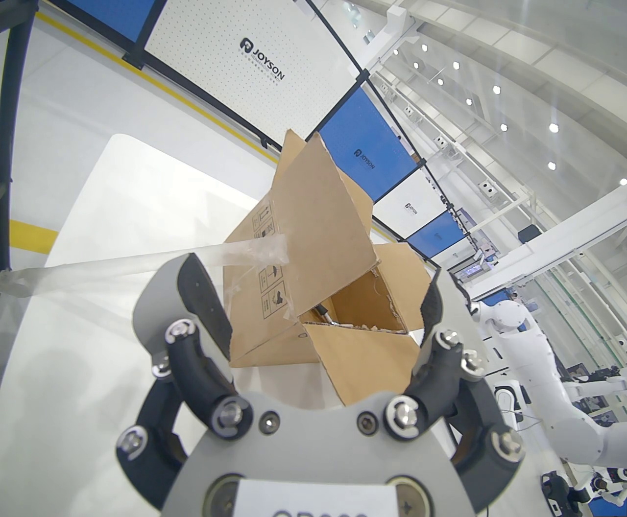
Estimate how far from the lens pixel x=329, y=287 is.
Roughly 23.4 centimeters.
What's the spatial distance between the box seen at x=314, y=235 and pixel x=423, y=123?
Roughly 664.3 centimeters.
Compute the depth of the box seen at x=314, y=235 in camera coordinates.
Roughly 26.9 centimeters.
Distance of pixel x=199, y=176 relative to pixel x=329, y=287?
Roughly 45.6 centimeters.
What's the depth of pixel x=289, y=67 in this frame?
Roughly 189.8 centimeters.
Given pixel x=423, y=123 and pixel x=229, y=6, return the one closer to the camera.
Pixel x=229, y=6.
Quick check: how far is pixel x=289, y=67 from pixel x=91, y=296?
Roughly 232.3 centimeters.
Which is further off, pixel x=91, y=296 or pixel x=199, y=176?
Pixel x=199, y=176.
